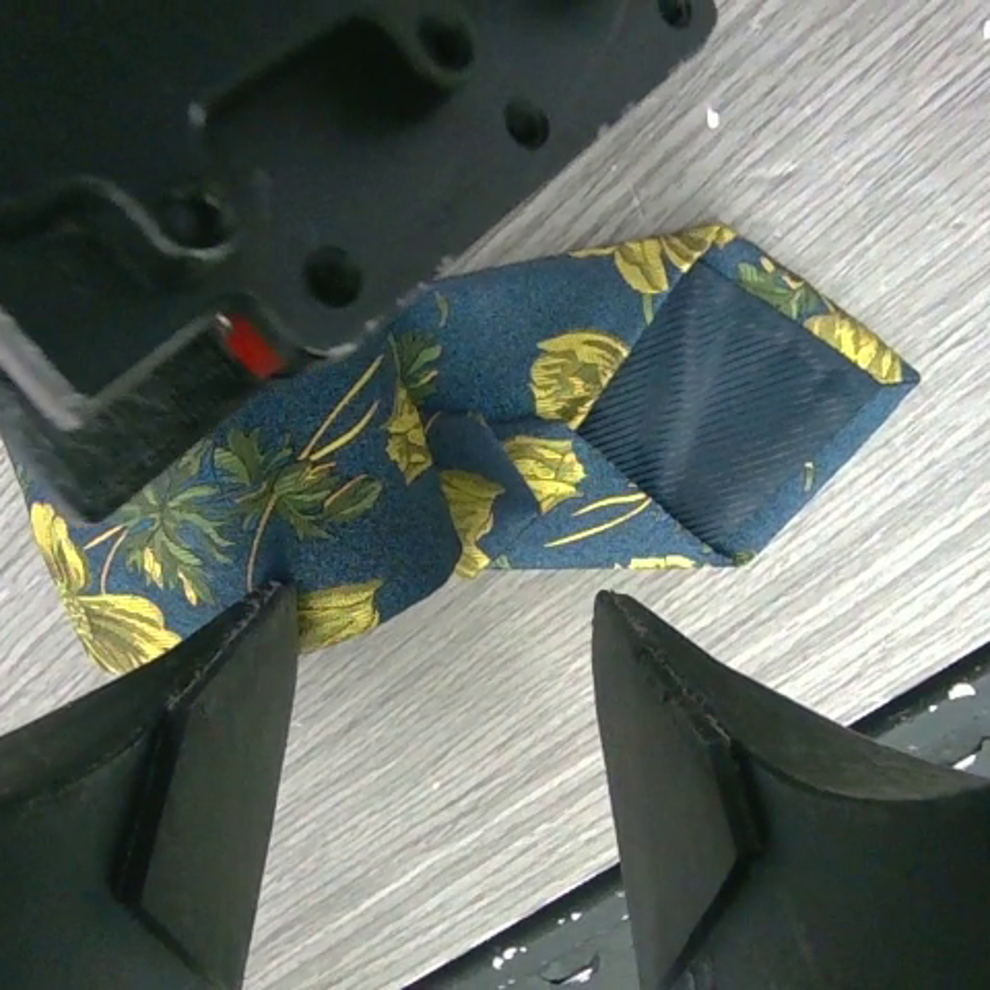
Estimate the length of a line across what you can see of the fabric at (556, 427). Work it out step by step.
Physical size ≈ 16.8 cm
Opposite edges: (33, 533), (901, 359)
Size in the image = sqrt((901 - 33)^2 + (533 - 359)^2) = 885 px
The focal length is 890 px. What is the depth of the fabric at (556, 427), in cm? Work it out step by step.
Distance = focal length * physical size / size in the image = 890 * 16.8 / 885 = 16.9 cm
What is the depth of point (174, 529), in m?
0.146
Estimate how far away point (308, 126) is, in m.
0.054
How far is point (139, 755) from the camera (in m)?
0.079
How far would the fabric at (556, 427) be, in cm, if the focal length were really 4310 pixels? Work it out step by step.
Distance = focal length * physical size / size in the image = 4310 * 16.8 / 885 = 81.8 cm
